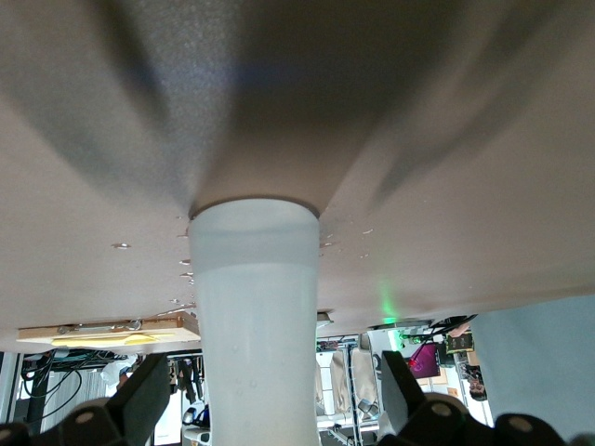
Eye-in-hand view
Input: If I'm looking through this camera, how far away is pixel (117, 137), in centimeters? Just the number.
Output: 11.7
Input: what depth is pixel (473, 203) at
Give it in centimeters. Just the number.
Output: 20.6
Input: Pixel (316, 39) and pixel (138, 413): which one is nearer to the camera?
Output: pixel (316, 39)
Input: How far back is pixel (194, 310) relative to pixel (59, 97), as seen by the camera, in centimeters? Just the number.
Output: 43.0
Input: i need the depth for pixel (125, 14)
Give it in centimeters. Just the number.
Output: 7.7
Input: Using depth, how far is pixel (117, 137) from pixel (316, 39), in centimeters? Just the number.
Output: 7.2
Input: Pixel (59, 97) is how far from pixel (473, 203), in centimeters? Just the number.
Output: 20.0
